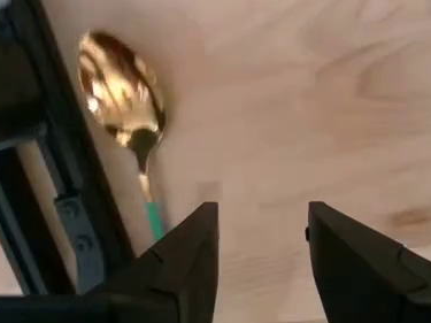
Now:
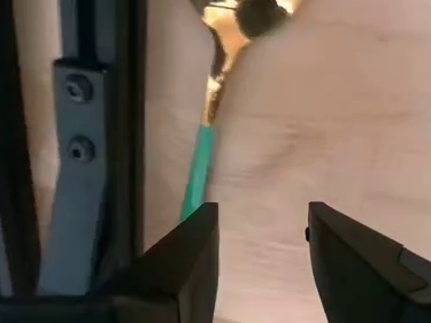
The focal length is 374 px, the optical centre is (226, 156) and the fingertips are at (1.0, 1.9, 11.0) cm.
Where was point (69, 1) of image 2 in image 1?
[52, 165]
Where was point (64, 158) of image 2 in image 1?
[76, 251]
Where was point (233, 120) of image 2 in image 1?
[165, 195]
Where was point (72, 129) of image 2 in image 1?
[75, 233]
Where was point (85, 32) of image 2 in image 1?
[65, 178]
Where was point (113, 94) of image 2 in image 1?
[88, 205]
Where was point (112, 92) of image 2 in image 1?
[87, 204]
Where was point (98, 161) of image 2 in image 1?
[95, 247]
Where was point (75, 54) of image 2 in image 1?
[64, 192]
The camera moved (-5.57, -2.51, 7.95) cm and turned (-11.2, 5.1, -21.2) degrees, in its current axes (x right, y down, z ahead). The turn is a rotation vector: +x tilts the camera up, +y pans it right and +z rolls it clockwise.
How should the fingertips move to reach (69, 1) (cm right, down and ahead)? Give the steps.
In image 1: (52, 165)
Lens distortion: small
Corrected for the turn = (52, 165) rotated by (11.2, -5.1, 21.2) degrees = (27, 16)
Parallax in x = 27 - 69 = -42 px
Pixels from centre = 27 - 226 = -199 px
Depth = (focal length * move right - pixels from centre * move ahead) / parallax = (374 * (-5.57) - (-199) * 7.95) / (-42) = (-2083.18 - (-1582.05)) / (-42) = -501.13 / (-42) = 11.9 cm
Right of the camera = (x - centre x) * depth / focal length = (69 - 226) * 11.9 / 374 = -5.0 cm
Down from the camera = (y - centre y) * depth / focal length = (1 - 156) * 11.9 / 374 = -4.9 cm
From the fingertips = (right, down, depth) - fingertips = (-5.0, -4.9, 11.9) - (1.0, 1.9, 11.0) = (-6.0, -6.8, 0.9) cm
Between the fingers? no
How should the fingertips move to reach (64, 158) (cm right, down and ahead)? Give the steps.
In image 1: (76, 251)
Lens distortion: small
Corrected for the turn = (76, 251) rotated by (11.2, -5.1, 21.2) degrees = (27, 112)
Parallax in y = 112 - 158 = -46 px
Pixels from centre = 112 - 156 = -44 px
Depth = (focal length * move down - pixels from centre * move ahead) / parallax = (374 * (-2.51) - (-44) * 7.95) / (-46) = (-938.74 - (-349.8)) / (-46) = -588.94 / (-46) = 12.8 cm
Right of the camera = (x - centre x) * depth / focal length = (64 - 226) * 12.8 / 374 = -5.5 cm
Down from the camera = (y - centre y) * depth / focal length = (158 - 156) * 12.8 / 374 = 0.1 cm
From the fingertips = (right, down, depth) - fingertips = (-5.5, 0.1, 12.8) - (1.0, 1.9, 11.0) = (-6.5, -1.8, 1.8) cm
Between the fingers? no
